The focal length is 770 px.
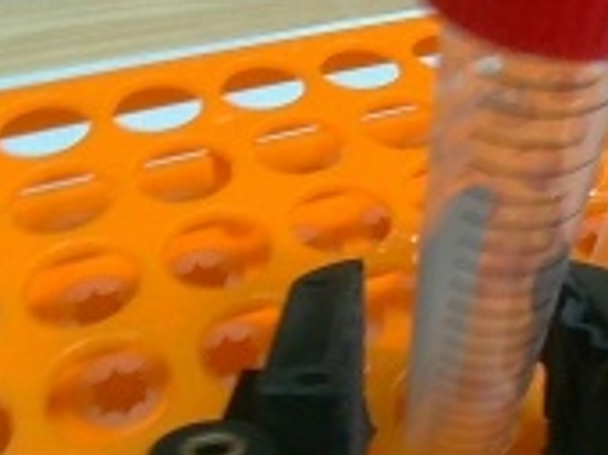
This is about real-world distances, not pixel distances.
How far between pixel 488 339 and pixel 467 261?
11 millimetres

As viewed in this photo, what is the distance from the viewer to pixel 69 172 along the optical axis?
0.15 meters

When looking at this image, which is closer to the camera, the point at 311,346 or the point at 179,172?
the point at 311,346

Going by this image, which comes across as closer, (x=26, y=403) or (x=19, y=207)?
(x=26, y=403)

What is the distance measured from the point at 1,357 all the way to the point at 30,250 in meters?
0.02

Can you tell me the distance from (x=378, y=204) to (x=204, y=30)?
0.20m

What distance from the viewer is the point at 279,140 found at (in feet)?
0.53

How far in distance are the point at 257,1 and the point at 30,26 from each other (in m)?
0.09

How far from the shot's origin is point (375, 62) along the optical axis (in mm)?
183

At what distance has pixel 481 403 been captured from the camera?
0.08 metres

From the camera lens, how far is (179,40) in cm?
31.8

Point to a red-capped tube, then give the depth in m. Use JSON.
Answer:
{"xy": [520, 143], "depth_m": 0.058}

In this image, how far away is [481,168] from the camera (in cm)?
6.1

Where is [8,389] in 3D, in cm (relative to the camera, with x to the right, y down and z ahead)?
(-4.2, 2.4, 11.5)

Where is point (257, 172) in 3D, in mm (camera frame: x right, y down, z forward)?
(-8, -10, 150)

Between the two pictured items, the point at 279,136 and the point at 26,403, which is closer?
the point at 26,403

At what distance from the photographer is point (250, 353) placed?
0.397 feet

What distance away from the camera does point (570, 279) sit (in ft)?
0.29
